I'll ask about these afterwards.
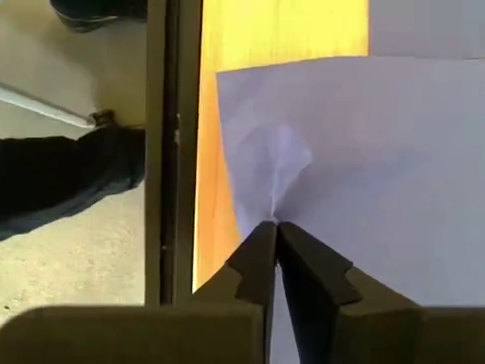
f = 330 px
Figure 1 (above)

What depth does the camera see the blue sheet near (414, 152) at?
The blue sheet near (414, 152) sits about 12 centimetres away.

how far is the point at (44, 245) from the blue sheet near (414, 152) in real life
Roughly 94 centimetres.

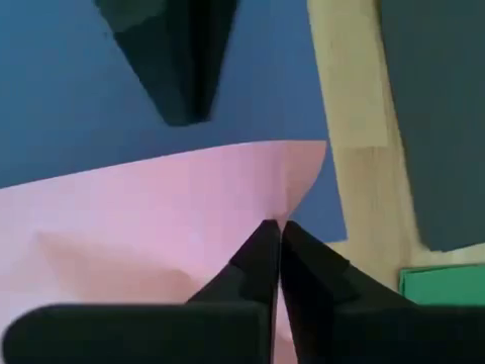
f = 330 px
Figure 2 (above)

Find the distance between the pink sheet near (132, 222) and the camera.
I'd estimate 21 centimetres.

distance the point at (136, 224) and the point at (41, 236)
Around 7 centimetres.

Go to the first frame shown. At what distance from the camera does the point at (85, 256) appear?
Roughly 84 centimetres from the viewpoint.

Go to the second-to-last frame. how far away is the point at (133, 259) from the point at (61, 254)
Roughly 19 centimetres in a straight line.

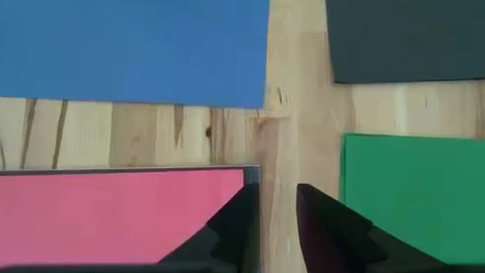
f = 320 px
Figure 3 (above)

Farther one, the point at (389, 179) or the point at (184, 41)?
The point at (184, 41) is further.

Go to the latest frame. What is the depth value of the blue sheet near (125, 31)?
Its depth is about 32 centimetres.

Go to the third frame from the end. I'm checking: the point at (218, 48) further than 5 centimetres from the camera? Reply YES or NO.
YES

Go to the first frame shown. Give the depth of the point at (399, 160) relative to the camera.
Approximately 12 centimetres.

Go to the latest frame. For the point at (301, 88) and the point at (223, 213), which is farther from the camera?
The point at (301, 88) is further away.

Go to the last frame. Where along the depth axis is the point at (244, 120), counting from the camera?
29 centimetres or so.

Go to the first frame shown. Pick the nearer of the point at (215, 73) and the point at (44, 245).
The point at (215, 73) is the nearer one.

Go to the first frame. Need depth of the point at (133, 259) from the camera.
Roughly 83 centimetres.

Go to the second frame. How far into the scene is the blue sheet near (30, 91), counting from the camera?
Approximately 24 centimetres.

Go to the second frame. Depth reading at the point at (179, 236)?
About 21 centimetres from the camera.

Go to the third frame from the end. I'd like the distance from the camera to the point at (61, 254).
That's 84 centimetres.

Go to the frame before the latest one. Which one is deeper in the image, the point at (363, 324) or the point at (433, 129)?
Looks like the point at (433, 129).

